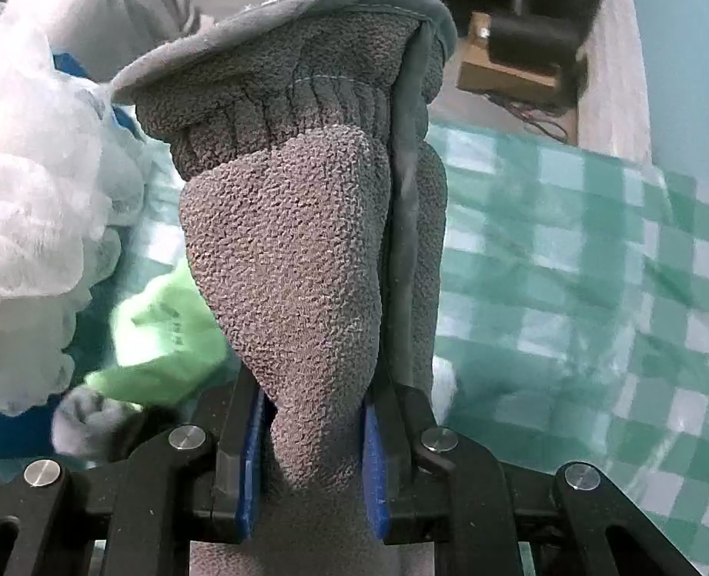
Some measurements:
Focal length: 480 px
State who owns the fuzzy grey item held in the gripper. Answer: I can't tell from the photo who owns the fuzzy grey item.
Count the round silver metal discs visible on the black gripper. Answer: There are four round silver discs on the gripper.
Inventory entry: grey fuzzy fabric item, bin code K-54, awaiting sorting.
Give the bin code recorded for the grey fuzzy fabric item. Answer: The recorded bin code is K-54.
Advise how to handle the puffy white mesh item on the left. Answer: Grip it gently to avoid snagging the mesh.
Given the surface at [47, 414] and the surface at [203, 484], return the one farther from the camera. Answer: The surface at [47, 414]
